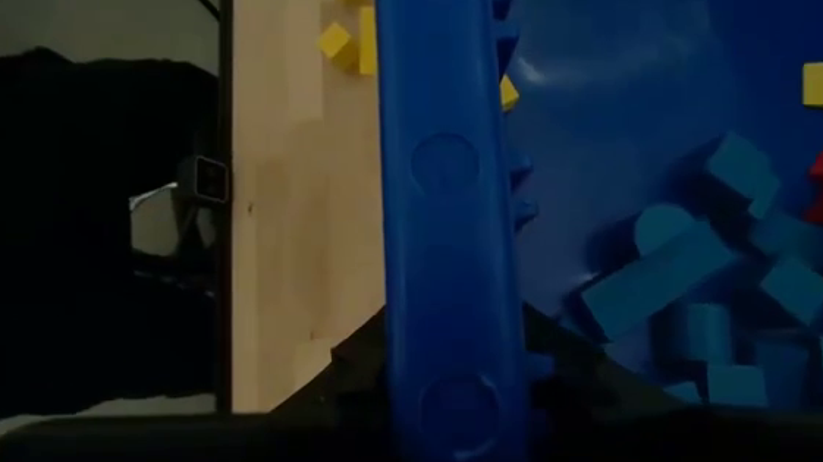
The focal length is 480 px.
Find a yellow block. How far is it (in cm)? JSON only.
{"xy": [338, 43], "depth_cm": 46.9}
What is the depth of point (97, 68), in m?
0.602
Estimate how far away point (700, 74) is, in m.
0.262
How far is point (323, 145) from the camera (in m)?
0.494
